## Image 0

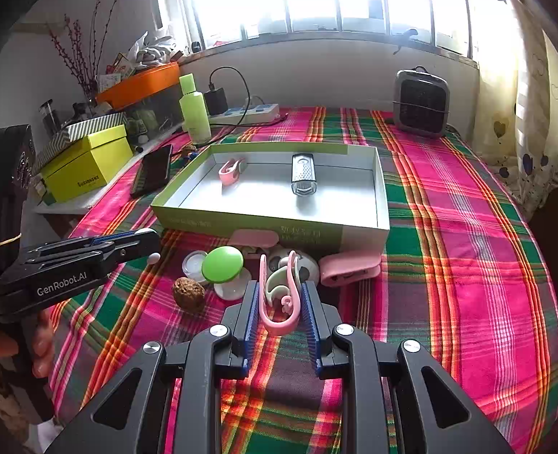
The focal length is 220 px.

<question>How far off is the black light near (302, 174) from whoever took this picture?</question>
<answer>9.5 in</answer>
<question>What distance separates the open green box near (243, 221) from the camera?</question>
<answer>7.5 in</answer>
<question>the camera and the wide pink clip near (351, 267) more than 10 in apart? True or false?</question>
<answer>false</answer>
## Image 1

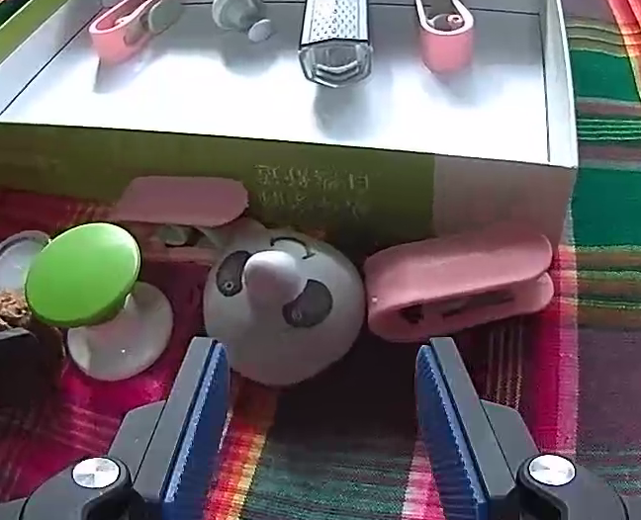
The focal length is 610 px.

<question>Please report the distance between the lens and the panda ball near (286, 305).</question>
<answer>5.9 in</answer>
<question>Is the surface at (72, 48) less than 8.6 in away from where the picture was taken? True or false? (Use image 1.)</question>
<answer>false</answer>
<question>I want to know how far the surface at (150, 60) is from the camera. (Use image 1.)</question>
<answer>10.3 in</answer>
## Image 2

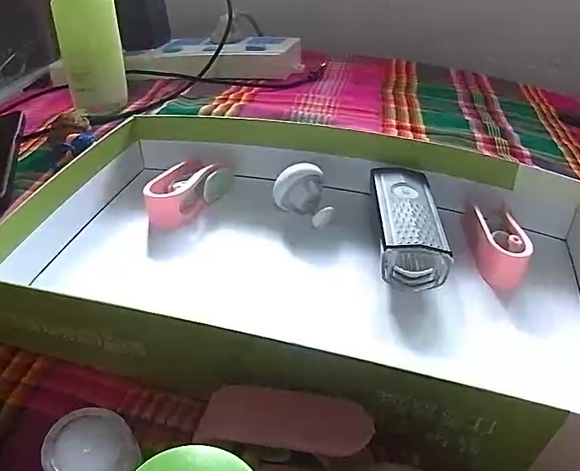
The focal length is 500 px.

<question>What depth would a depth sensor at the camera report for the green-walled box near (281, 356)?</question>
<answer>4.9 in</answer>
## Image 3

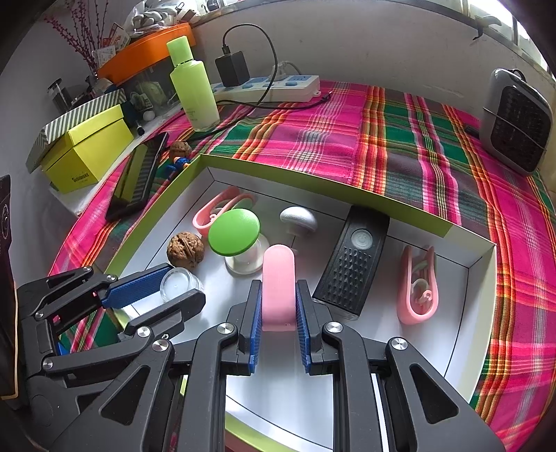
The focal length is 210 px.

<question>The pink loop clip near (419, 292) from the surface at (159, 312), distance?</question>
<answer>5.7 in</answer>
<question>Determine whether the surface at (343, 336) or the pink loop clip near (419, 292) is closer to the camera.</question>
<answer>the surface at (343, 336)</answer>
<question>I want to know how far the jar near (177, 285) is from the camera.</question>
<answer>5.0 in</answer>
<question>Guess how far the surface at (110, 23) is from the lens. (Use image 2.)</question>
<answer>14.0 in</answer>
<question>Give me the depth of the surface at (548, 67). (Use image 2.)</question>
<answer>21.1 in</answer>
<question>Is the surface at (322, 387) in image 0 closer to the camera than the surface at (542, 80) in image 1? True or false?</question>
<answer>true</answer>
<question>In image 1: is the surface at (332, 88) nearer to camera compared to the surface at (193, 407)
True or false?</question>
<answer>false</answer>
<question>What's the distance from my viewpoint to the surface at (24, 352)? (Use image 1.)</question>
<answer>5.4 in</answer>
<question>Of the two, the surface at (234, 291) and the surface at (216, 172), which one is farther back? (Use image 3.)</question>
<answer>the surface at (216, 172)</answer>
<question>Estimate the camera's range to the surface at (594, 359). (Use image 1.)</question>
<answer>5.8 in</answer>
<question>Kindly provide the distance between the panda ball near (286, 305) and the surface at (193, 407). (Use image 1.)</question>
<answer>2.1 in</answer>
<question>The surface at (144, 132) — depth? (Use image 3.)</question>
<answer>14.5 in</answer>
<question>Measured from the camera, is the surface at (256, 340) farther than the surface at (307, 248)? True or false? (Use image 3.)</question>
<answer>false</answer>
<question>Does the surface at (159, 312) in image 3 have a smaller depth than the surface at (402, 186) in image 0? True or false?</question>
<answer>true</answer>
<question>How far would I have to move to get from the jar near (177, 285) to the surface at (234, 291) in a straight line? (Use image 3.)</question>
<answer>1.5 in</answer>
